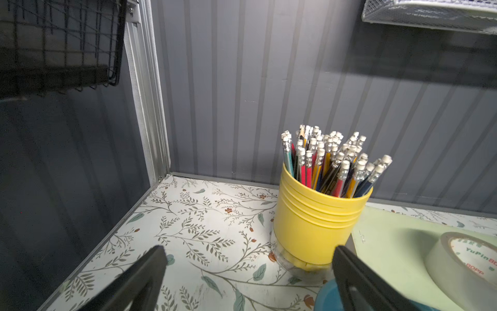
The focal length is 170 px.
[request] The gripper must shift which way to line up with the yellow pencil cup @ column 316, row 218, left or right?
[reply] I'm going with right.
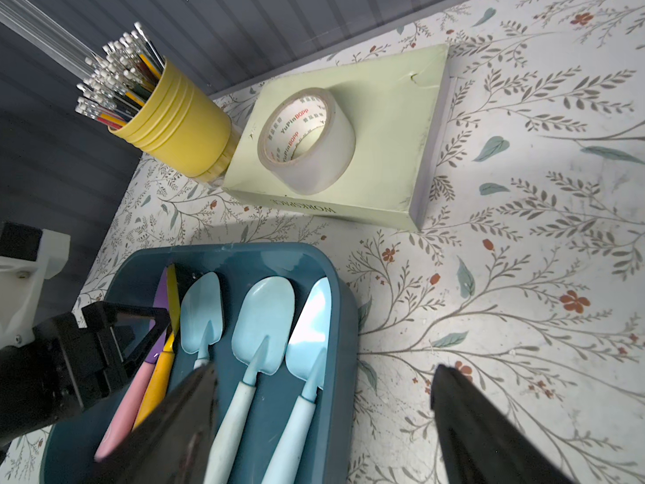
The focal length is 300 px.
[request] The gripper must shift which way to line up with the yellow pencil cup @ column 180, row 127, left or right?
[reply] I'm going with left.
